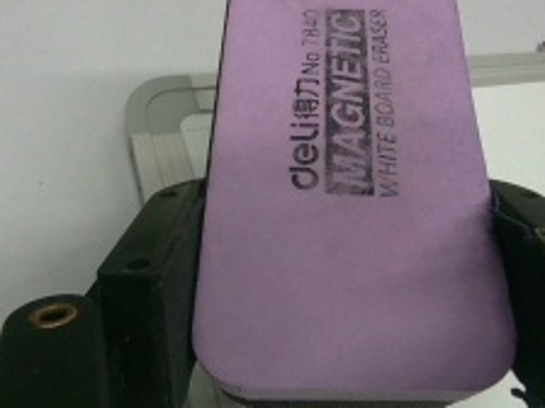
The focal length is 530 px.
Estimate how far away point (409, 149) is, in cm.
9.1
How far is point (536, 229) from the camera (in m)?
0.076
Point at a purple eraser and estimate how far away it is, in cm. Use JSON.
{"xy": [354, 304], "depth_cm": 7.8}
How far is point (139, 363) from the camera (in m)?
0.069
